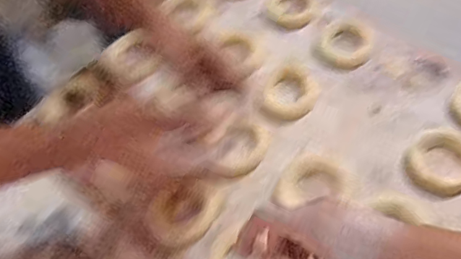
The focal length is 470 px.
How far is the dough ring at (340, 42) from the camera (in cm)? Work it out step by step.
Edge pixels: (314, 46), (373, 46)
Real span ~ 8.1 cm
Apparent span = 373 - 314 = 59 px
Distance from the camera = focal length * real span / apparent span = 470 * 8.1 / 59 = 64.5 cm
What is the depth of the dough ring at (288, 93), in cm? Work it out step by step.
Edge pixels: (288, 64), (288, 122)
Real span ~ 7.5 cm
Apparent span = 122 - 64 = 58 px
Distance from the camera = focal length * real span / apparent span = 470 * 7.5 / 58 = 60.8 cm
